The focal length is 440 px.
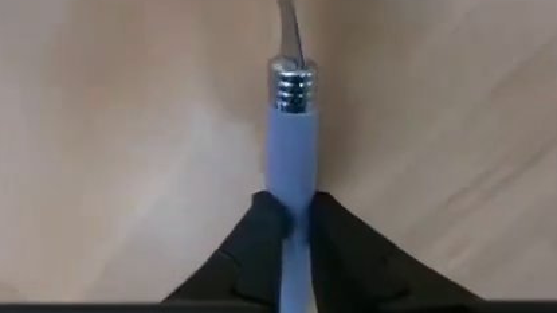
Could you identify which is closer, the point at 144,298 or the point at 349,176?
the point at 349,176

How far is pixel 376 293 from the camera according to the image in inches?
2.45

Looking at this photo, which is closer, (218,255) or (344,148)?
(218,255)

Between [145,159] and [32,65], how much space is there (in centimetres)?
3.3

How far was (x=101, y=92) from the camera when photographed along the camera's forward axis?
0.322 ft

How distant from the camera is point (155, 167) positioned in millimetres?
108

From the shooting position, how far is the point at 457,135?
0.102 metres

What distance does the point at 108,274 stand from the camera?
12.8 cm

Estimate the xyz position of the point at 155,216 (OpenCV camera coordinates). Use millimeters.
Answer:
(-33, 16, 117)

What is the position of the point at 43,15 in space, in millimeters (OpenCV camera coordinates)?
(-50, -30, 89)

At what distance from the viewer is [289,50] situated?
0.090m

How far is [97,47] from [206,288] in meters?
0.061

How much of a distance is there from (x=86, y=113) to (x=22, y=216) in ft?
0.134

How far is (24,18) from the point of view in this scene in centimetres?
8.9

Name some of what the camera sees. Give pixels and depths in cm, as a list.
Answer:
- spoon (291,128): 9.1 cm

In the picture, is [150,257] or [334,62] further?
[150,257]

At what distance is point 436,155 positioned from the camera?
10.5cm

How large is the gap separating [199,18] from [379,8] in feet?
0.121
